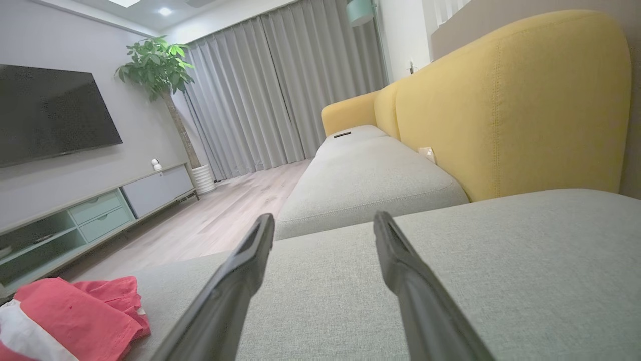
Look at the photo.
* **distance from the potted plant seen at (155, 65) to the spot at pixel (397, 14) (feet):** 8.9
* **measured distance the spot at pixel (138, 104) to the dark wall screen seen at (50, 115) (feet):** 3.7
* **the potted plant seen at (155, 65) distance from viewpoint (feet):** 9.3
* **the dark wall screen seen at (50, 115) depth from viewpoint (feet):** 6.2
